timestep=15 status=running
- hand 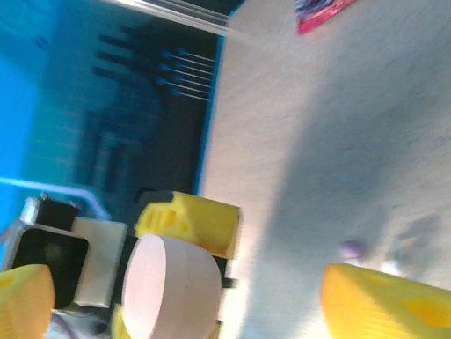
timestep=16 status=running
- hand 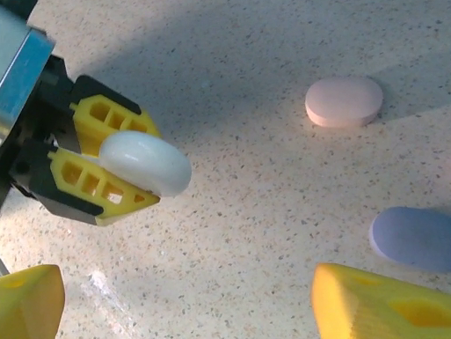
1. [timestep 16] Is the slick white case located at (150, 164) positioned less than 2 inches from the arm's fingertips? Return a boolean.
False
